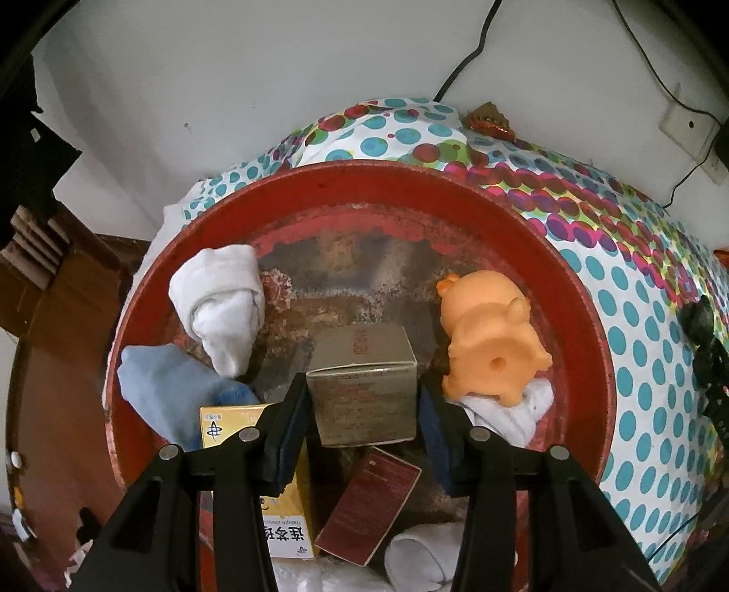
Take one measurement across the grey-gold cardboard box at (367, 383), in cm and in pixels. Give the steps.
True size ≈ 4.1 cm
Edges: (309, 388), (416, 380)
Size in pixels = √((416 − 309)² + (388 − 380)²) = 107 px
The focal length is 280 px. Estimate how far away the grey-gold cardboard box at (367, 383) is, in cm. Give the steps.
Distance from the camera = focal length × true size ÷ size in pixels = 280 × 4.1 ÷ 107 = 10.7 cm
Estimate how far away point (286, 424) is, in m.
0.081
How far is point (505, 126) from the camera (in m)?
0.253
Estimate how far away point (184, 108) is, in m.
0.329
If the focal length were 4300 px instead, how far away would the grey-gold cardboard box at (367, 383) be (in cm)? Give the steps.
Distance from the camera = focal length × true size ÷ size in pixels = 4300 × 4.1 ÷ 107 = 164.8 cm
